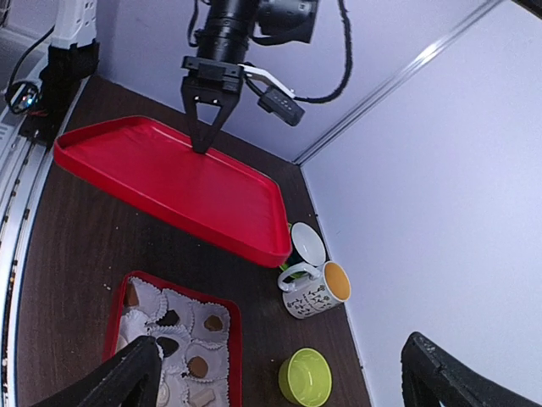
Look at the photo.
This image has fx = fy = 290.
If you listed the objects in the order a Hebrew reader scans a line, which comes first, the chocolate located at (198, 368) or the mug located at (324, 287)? the mug
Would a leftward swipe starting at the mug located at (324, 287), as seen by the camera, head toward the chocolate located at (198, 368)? yes
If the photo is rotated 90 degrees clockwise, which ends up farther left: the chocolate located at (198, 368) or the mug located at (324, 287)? the chocolate
